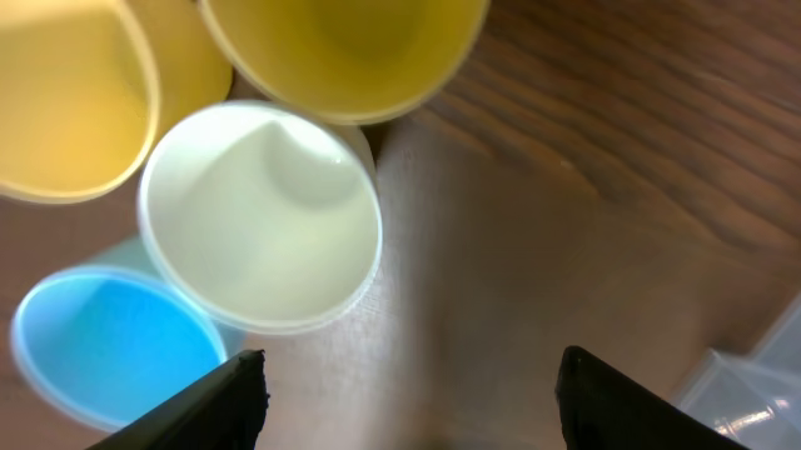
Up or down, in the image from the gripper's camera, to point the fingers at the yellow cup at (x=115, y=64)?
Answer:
up
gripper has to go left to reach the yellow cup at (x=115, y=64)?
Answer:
yes
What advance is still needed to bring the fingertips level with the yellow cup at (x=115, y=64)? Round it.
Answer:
5 inches
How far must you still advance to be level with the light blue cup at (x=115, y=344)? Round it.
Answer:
3 inches
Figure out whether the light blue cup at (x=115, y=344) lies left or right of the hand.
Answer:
left
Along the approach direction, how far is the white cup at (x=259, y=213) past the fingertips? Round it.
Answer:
4 inches
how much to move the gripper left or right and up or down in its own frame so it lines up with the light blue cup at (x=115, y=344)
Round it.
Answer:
5 inches to the left, 2 inches down
